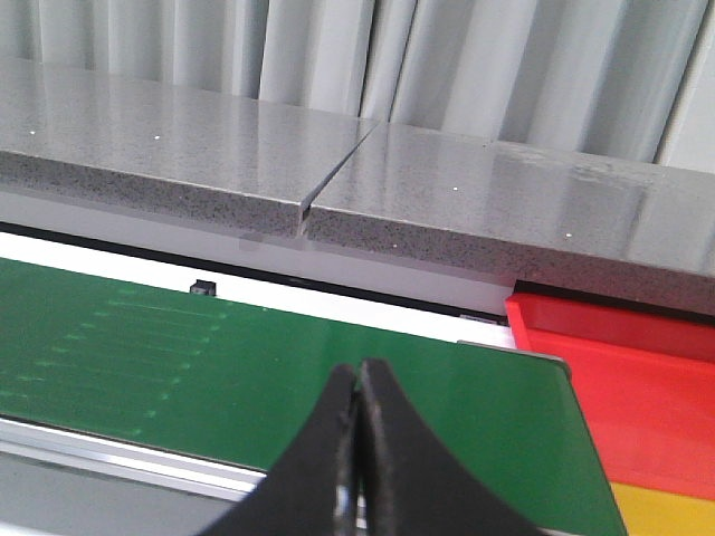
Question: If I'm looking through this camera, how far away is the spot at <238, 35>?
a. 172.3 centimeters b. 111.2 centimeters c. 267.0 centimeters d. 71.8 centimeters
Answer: b

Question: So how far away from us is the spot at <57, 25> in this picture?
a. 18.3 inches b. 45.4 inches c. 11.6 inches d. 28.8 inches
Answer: b

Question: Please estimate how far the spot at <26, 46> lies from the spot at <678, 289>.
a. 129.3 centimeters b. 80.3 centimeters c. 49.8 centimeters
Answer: a

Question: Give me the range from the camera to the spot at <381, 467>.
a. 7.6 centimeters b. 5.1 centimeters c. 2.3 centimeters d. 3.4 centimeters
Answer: a

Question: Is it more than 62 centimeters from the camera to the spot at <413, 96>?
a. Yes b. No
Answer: a

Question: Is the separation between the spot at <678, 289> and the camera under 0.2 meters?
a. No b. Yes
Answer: a

